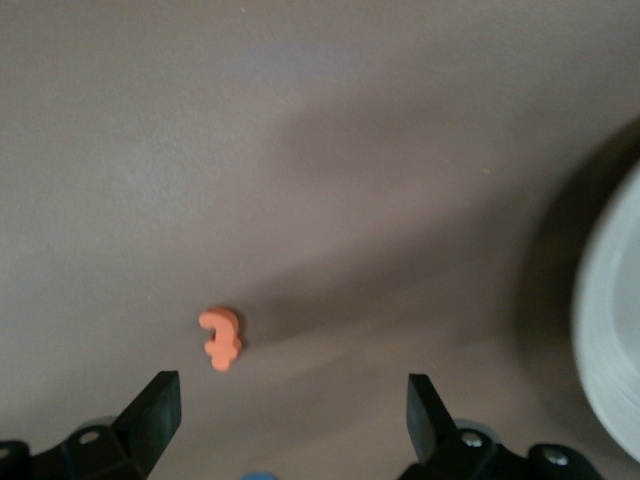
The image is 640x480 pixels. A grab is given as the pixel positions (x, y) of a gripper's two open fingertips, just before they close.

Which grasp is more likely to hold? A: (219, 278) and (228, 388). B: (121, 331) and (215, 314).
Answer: A

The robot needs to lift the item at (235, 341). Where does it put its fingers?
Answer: [[188, 339], [262, 330]]

